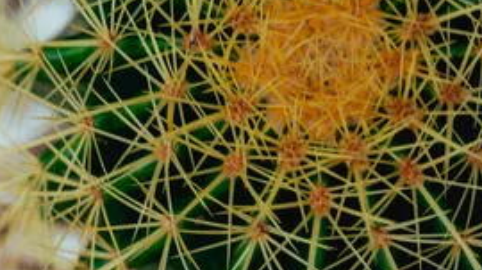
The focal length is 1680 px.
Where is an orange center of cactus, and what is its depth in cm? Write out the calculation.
Position in the image: (318, 59)
Edges: (261, 99), (382, 15)
Size in pixels = sqrt((382 - 261)**2 + (99 - 15)**2) = 147 px
Real size ~ 3.4 cm
Distance from the camera = focal length * real size / size in pixels = 1680 * 3.4 / 147 = 38.9 cm
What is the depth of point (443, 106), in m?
0.395
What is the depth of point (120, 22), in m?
0.406
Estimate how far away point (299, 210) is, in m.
0.403
